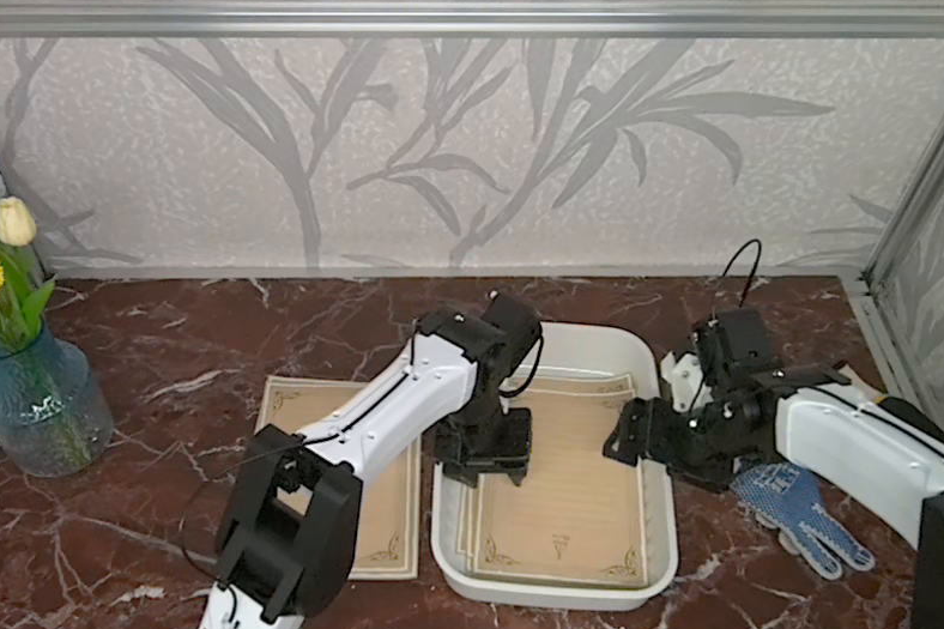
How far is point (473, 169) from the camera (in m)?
1.147
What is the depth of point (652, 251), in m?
1.253
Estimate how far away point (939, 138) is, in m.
1.088
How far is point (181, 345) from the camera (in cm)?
116.0
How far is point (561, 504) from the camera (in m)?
0.990
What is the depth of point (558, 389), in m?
1.093
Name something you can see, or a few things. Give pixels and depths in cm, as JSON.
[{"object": "blue glass vase", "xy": [43, 409], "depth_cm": 94.6}, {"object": "blue white dotted glove", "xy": [779, 497], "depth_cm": 99.0}, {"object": "black yellow work glove", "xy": [897, 406], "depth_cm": 106.8}]
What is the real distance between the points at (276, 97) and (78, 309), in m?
0.408
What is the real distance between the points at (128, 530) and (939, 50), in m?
1.073
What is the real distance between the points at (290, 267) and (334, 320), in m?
0.137
